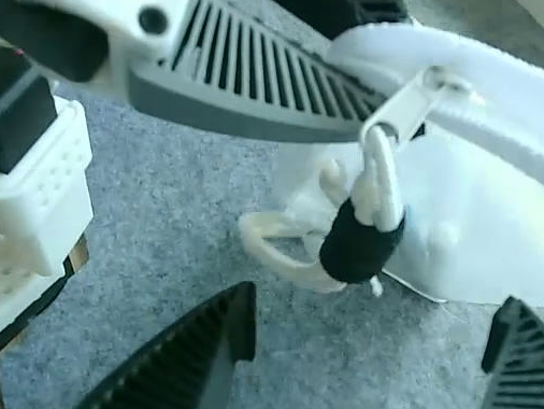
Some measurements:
> How far off is pixel x=514, y=335 from whoever took this picture, in millimetres?
99
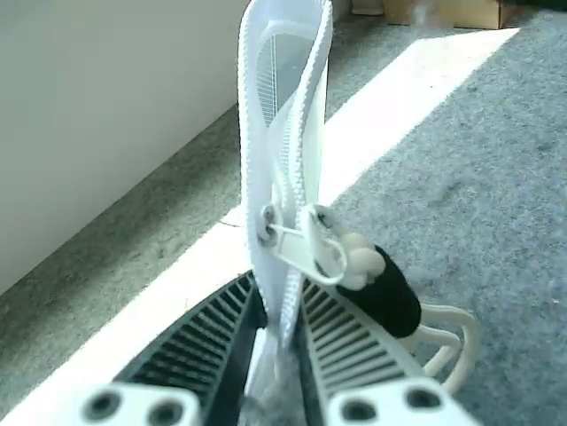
> How far off is pixel x=202, y=130 from whoever took this picture, in millimetres?
520
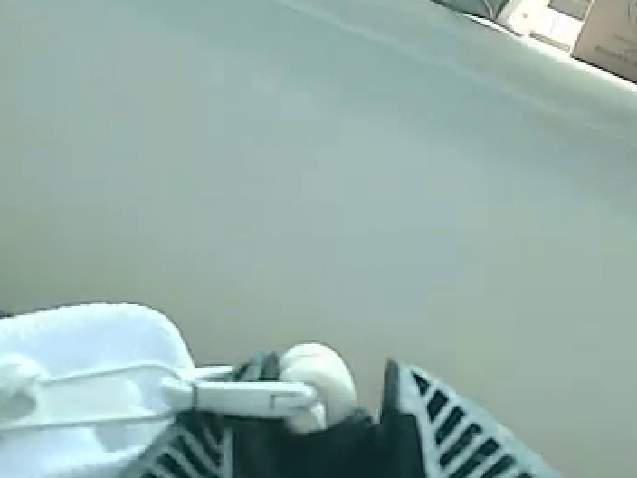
> How far off is pixel x=444, y=17 from whoever took this picture, in millimetres?
422
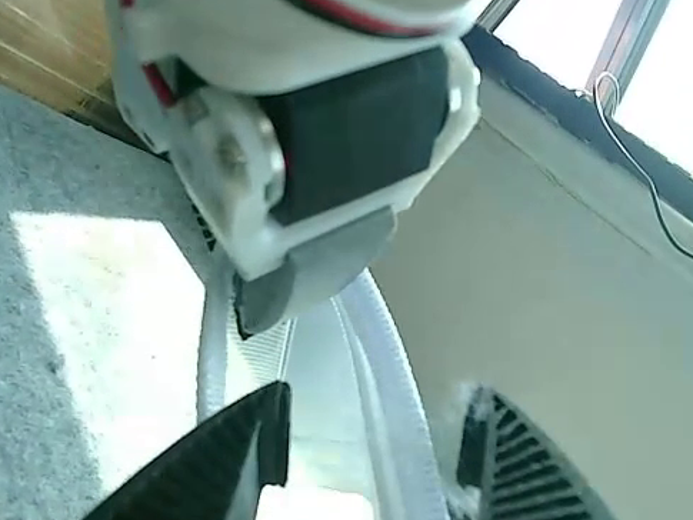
> How far off is pixel x=560, y=382 from whoever took this picture, in millimetres?
483
